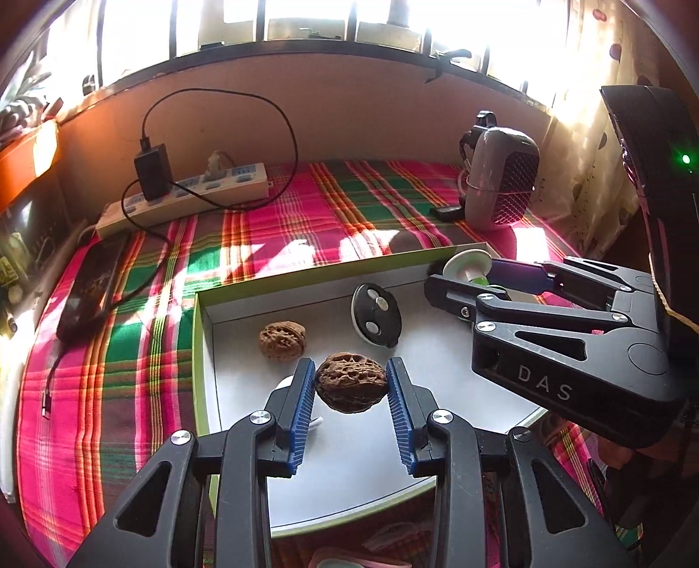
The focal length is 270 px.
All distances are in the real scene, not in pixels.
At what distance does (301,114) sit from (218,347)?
0.370m

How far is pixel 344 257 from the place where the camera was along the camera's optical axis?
0.799 ft

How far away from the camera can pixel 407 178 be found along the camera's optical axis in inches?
15.64

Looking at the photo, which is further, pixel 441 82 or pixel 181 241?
pixel 441 82

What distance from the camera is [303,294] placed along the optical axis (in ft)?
0.610

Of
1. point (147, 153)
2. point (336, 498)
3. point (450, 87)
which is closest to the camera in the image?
point (336, 498)

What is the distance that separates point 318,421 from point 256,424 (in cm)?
7.5

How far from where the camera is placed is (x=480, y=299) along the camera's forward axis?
0.348ft

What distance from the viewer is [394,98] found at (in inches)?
14.25

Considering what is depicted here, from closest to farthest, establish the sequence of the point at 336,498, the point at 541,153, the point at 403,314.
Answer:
the point at 336,498 < the point at 403,314 < the point at 541,153

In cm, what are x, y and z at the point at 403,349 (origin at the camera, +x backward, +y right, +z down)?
(-17.9, 3.7, 3.6)

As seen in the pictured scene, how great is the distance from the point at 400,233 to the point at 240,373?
205mm

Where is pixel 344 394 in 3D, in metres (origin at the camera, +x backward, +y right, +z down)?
(-0.103, -0.002, 0.039)

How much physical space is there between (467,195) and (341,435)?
28.3cm

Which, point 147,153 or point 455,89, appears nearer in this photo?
point 147,153

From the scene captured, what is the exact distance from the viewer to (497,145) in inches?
8.64

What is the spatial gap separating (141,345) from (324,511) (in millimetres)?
173

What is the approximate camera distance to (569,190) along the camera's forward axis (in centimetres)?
47.9

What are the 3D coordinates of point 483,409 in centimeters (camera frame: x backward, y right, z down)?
(-15.2, 8.9, 7.5)

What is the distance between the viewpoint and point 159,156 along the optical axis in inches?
9.27

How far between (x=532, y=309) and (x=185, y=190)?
1.143 ft

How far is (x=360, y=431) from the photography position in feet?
0.460
